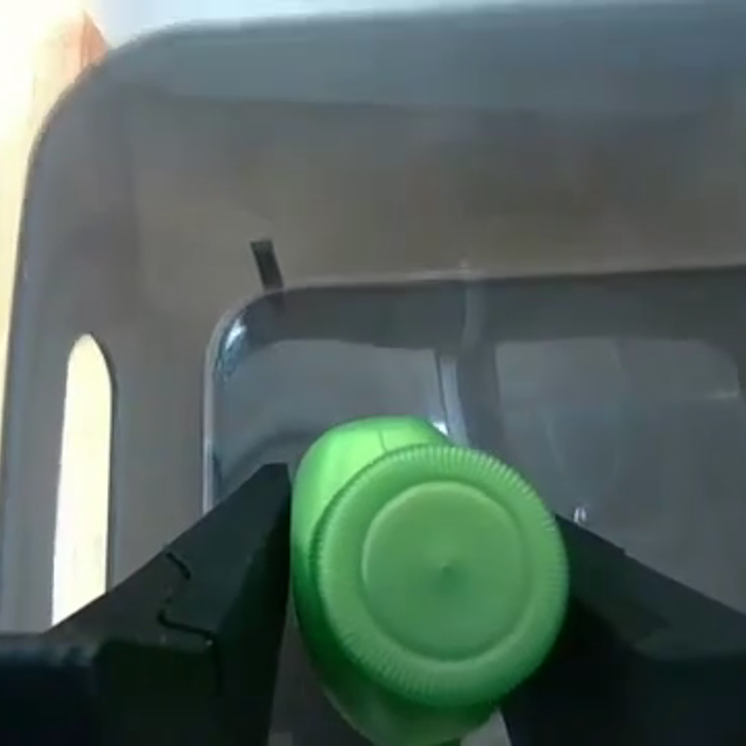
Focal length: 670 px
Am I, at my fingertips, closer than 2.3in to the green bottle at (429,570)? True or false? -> True
